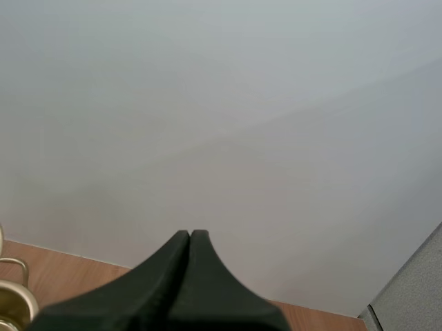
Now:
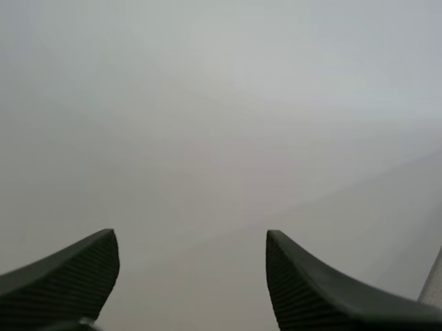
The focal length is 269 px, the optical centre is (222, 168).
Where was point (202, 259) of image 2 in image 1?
[242, 143]
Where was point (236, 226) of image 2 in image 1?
[280, 110]
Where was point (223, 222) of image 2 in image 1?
[267, 105]
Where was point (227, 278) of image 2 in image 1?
[267, 163]
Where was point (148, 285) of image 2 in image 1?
[190, 167]
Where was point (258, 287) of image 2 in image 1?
[298, 174]
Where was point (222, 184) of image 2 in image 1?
[268, 61]
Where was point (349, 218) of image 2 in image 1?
[410, 105]
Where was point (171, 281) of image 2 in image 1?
[212, 163]
